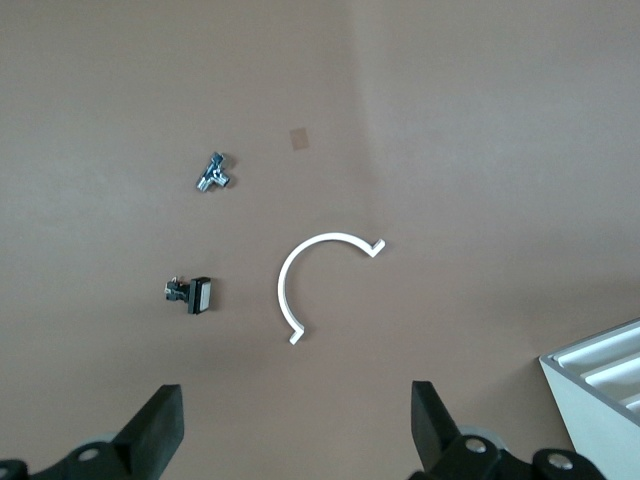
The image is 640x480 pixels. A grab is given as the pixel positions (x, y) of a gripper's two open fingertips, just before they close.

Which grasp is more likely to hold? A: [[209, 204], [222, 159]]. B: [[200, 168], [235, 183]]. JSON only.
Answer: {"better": "B", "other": "finger_hits_object"}

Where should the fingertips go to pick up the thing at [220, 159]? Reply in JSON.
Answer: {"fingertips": [[201, 167], [236, 184]]}

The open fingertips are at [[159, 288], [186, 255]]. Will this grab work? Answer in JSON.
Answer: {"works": false, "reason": "slips"}

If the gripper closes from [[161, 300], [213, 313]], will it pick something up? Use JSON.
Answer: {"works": true}

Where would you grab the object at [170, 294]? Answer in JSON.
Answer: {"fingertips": [[161, 295], [218, 293]]}

